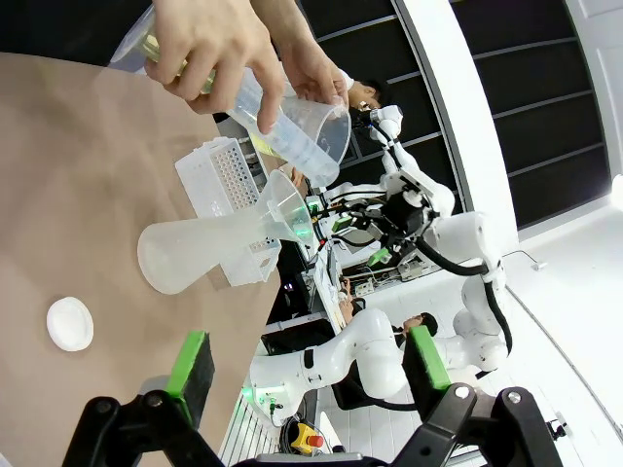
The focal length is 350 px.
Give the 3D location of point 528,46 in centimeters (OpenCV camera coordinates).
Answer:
(290.5, -257.7, 353.2)

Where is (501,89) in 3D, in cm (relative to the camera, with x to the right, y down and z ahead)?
(246.6, -193.7, 376.5)

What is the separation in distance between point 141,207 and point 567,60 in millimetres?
5501

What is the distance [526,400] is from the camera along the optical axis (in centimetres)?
8.5

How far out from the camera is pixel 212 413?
46.5cm

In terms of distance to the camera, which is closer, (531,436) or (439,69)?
(531,436)

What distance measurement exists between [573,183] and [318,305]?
4.25 metres

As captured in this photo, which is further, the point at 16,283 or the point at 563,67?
the point at 563,67

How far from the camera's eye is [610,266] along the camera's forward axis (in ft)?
9.71

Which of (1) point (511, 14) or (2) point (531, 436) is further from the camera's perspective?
(1) point (511, 14)

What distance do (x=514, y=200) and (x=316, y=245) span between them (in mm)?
3469

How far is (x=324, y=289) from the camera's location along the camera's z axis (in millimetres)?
2147

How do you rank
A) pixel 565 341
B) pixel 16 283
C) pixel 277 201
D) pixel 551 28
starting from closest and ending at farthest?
pixel 16 283 < pixel 277 201 < pixel 565 341 < pixel 551 28

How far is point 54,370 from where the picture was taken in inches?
9.66

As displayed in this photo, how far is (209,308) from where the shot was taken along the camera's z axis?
57.5cm

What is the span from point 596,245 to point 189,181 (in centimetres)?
476.3

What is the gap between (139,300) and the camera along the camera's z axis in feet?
1.34

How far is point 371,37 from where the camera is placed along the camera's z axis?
3.90 m

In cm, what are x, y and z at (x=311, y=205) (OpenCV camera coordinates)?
(1.1, -25.3, 260.4)

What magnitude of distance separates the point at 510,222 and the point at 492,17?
9.063ft

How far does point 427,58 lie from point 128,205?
429.9 centimetres

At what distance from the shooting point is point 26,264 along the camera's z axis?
253mm

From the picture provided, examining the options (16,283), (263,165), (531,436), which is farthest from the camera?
(263,165)
